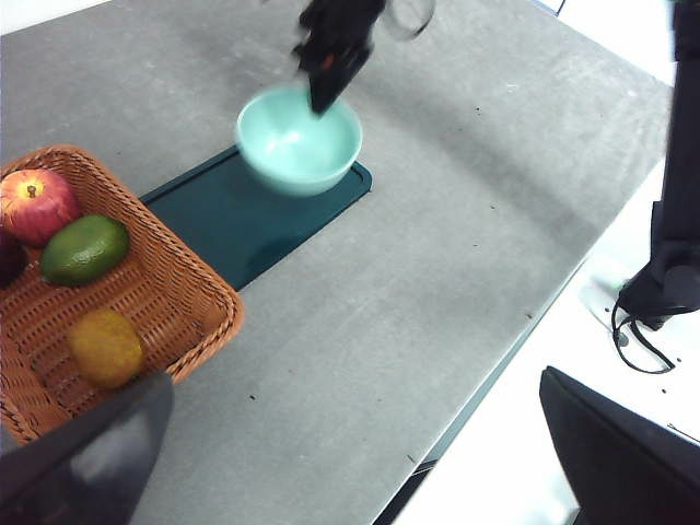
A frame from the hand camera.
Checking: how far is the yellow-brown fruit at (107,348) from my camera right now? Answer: 16.4 inches
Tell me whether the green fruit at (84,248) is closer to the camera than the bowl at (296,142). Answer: Yes
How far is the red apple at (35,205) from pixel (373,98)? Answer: 18.5 inches
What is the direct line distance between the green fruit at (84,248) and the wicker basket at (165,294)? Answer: 3.3 inches
